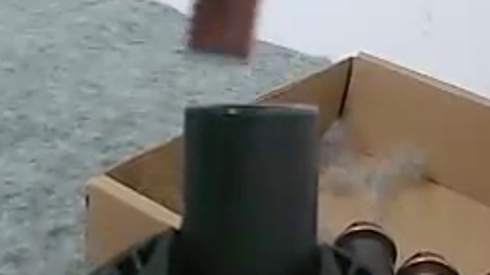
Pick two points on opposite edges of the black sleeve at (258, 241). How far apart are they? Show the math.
Real span ≈ 2.0 cm
Edge pixels: (180, 241), (317, 241)
Apparent span = 317 - 180 = 137 px
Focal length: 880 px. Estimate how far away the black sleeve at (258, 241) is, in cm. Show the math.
Distance from the camera = focal length · real span / apparent span = 880 · 2.0 / 137 = 12.8 cm
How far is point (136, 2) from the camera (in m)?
0.568
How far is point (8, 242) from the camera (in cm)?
29.2
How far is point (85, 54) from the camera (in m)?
0.469
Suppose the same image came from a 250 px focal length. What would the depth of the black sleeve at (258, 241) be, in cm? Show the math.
Distance from the camera = focal length · real span / apparent span = 250 · 2.0 / 137 = 3.6 cm
